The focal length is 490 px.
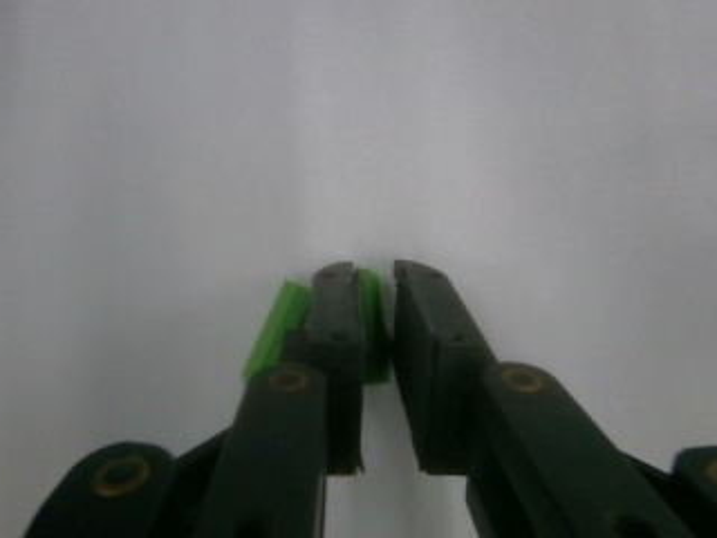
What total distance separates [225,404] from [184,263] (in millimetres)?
34

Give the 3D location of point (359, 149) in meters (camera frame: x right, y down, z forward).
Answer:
(0.000, -0.029, 0.117)

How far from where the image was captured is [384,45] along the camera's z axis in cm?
11.9

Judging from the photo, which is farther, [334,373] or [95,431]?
[95,431]

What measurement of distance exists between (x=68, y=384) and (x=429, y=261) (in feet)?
0.29

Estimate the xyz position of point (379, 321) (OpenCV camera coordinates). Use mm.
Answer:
(4, 10, 97)

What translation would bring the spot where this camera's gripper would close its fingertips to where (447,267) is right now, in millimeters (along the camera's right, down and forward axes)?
(18, -7, 1)

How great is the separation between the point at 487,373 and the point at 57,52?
0.13 meters

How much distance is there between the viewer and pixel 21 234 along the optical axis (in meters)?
0.11

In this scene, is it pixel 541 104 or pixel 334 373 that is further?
pixel 541 104

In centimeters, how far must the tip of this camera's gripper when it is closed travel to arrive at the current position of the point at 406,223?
2.0

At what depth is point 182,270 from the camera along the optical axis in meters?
0.11

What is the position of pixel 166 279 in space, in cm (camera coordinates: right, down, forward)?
(-4.5, 0.2, 11.3)

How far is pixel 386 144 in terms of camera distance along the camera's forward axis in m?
0.12

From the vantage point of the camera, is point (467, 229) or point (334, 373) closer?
point (334, 373)

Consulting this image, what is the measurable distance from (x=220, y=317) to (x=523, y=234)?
0.07 meters

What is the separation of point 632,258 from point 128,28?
0.13 meters

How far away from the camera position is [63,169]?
115 millimetres

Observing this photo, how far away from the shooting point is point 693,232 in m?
0.12

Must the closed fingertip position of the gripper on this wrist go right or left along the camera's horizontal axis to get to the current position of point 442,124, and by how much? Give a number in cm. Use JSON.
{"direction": "right", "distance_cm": 1.8}

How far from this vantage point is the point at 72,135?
11.6 cm

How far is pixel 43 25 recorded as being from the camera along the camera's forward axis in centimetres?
11.8

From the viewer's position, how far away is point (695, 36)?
121 mm

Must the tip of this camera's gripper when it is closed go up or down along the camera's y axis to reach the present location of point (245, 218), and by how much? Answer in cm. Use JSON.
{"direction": "up", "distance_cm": 1.8}

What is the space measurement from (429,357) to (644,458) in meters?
0.07
